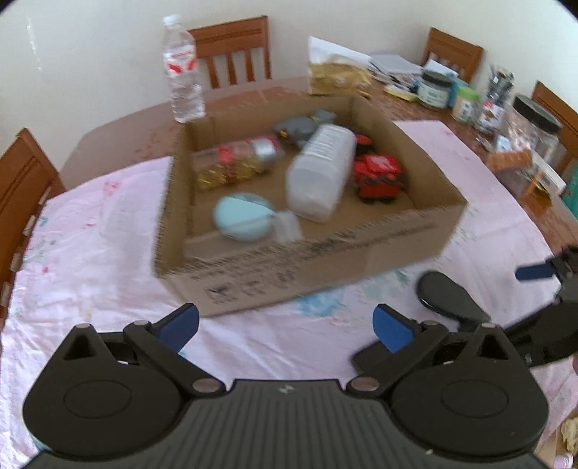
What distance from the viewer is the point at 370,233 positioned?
17.9 centimetres

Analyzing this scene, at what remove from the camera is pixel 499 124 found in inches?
14.76

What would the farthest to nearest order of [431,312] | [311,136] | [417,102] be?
1. [417,102]
2. [311,136]
3. [431,312]

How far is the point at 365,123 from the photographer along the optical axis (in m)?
0.335

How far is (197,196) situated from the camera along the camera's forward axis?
29.7 cm

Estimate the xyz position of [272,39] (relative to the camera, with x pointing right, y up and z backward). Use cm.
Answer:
(-6.5, 93.5, -98.2)

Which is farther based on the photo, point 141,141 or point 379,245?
point 141,141

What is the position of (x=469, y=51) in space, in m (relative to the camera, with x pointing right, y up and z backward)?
(0.856, 0.896, -0.789)

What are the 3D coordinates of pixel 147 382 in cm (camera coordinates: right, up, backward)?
(-3.5, -3.6, -5.5)

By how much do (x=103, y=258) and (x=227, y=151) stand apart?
189 mm

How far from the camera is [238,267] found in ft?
0.562

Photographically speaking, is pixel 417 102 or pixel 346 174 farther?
pixel 417 102

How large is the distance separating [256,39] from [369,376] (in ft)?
4.141

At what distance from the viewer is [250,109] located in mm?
324

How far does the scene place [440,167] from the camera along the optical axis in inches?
13.29

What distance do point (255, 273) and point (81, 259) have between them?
244 mm

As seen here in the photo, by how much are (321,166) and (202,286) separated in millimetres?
133

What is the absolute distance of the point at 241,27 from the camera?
86.6cm

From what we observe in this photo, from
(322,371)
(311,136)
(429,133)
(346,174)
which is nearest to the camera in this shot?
(322,371)

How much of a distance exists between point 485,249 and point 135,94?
1.387 m

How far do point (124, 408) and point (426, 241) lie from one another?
0.230 meters

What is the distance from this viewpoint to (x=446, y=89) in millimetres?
422

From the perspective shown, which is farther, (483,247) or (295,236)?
(483,247)
